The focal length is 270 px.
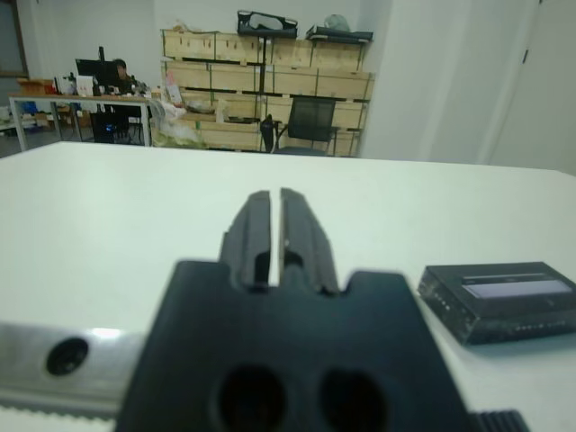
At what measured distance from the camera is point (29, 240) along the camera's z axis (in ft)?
0.803

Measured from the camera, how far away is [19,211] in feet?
0.974

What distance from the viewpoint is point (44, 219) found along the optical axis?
0.283m

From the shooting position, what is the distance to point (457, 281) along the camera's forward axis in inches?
7.49

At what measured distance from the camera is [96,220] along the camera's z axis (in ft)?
0.945

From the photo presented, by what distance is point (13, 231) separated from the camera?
256mm

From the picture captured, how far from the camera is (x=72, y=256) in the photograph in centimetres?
22.8

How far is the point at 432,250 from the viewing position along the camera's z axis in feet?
0.901

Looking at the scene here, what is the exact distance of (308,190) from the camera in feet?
1.370
